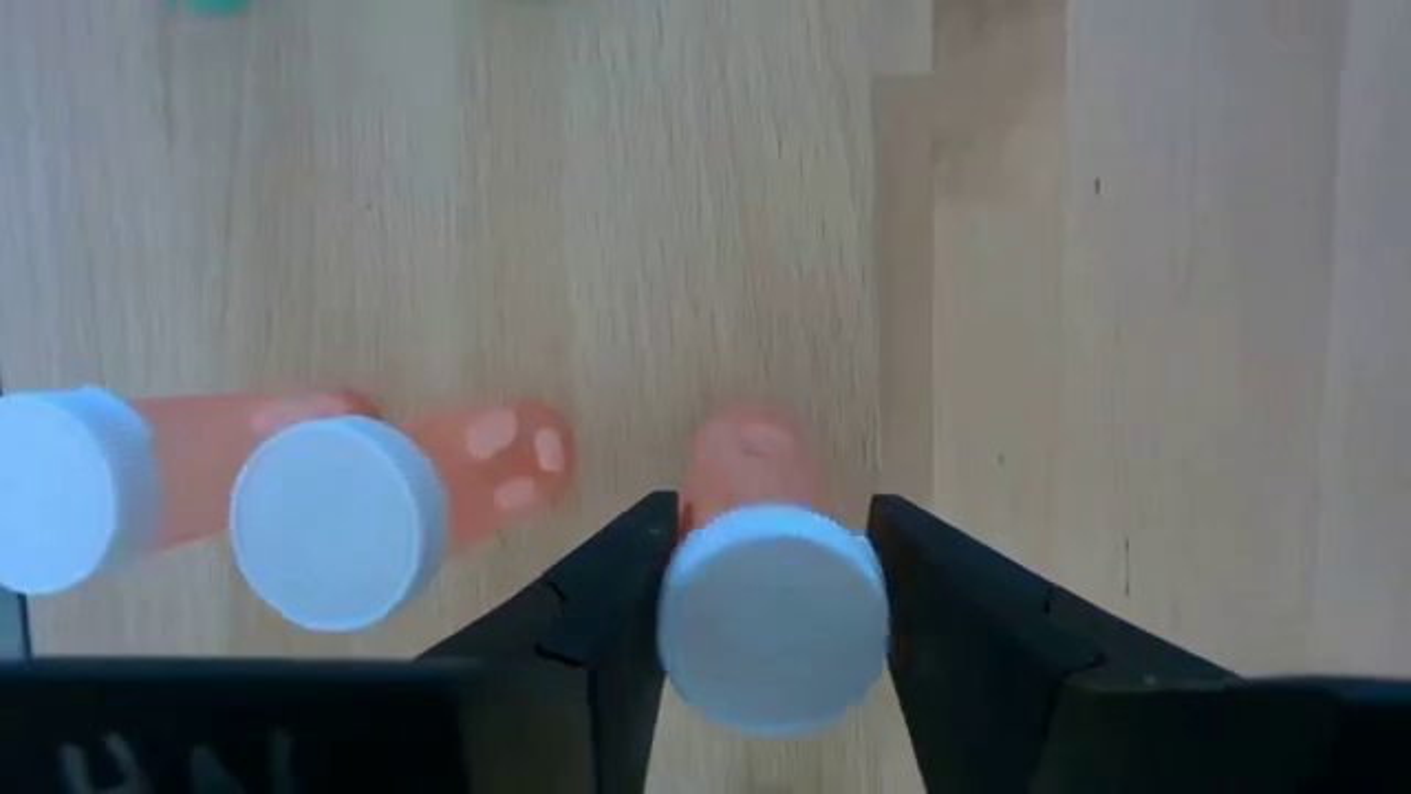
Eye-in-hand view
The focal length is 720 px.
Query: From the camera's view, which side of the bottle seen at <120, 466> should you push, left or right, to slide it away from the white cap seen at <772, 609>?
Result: Right
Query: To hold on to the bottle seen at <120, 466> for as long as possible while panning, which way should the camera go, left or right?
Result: Left
